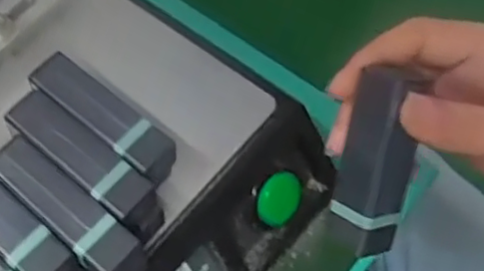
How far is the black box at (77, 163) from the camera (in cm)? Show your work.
Endpoints: (21, 99), (161, 224)
Physical size ≈ 10.4 cm
Apparent size = √((161 − 21)² + (224 − 99)²) = 188 px
Focal length ≈ 640 px
Distance from the camera = focal length × physical size / apparent size = 640 × 10.4 / 188 = 35.4 cm
